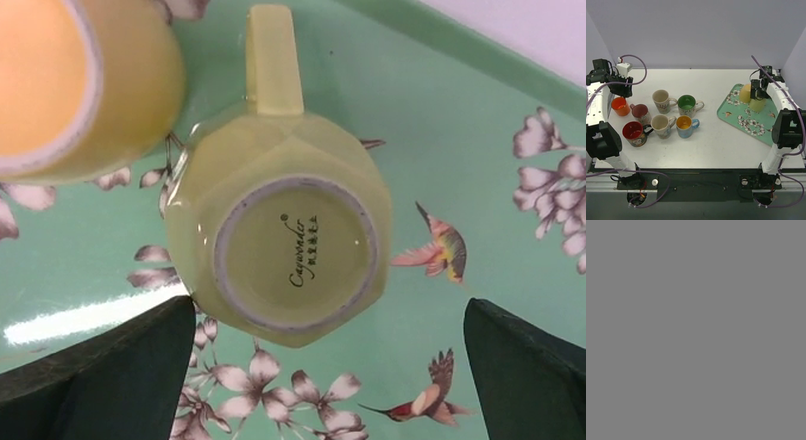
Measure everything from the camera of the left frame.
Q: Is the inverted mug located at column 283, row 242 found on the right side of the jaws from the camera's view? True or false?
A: false
